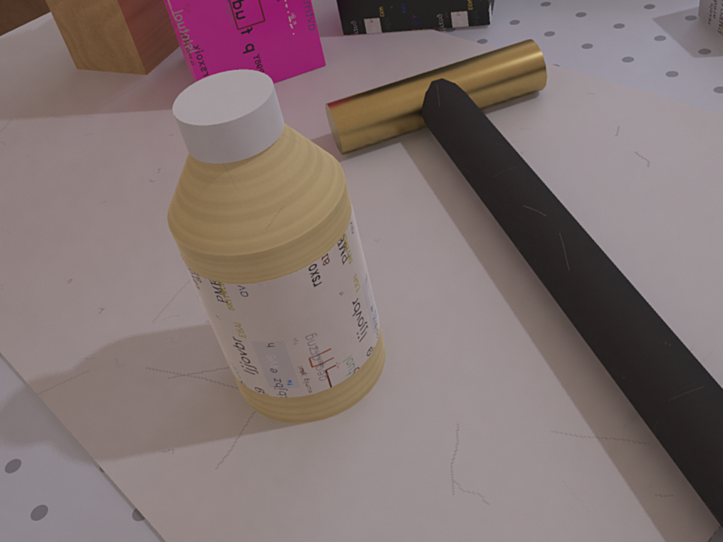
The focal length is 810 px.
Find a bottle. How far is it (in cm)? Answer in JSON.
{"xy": [273, 252], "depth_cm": 23.8}
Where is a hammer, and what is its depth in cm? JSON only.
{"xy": [553, 245], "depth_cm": 30.1}
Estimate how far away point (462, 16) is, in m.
0.486
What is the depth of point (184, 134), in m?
0.232
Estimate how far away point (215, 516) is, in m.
0.269
